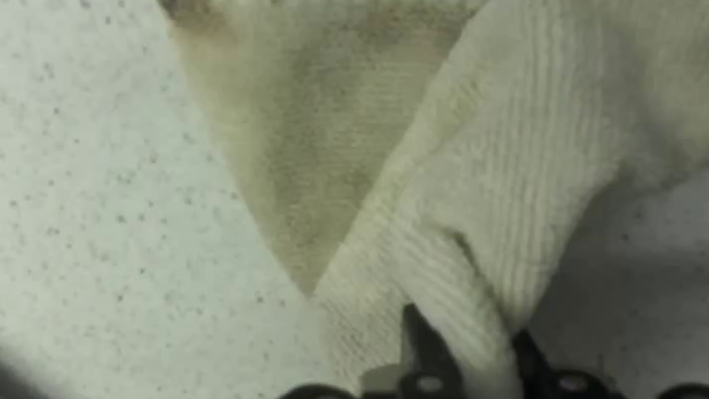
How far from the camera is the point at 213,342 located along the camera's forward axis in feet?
0.729

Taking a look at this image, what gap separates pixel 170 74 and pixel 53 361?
113 mm

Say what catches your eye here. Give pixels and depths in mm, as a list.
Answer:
- cream towel (526,128): 154 mm

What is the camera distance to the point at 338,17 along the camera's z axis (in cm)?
17.0

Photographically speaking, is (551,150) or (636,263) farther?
(636,263)

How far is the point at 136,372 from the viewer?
232 mm

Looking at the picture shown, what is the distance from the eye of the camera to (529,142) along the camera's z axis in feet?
0.504

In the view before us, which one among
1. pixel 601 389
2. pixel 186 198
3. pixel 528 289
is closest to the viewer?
pixel 601 389

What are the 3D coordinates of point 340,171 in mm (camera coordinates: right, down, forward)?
(-4, -7, 186)

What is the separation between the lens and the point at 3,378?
240mm

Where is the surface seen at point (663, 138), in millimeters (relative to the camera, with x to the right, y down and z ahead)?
(68, -13, 166)

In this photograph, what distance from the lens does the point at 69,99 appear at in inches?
7.38

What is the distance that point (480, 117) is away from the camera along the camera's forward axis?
159 millimetres

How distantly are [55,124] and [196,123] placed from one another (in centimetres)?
3.9

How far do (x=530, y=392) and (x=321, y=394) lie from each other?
0.040 metres

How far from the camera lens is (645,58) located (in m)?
0.159

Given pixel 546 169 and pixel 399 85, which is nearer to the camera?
pixel 546 169

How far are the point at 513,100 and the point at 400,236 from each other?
37 mm
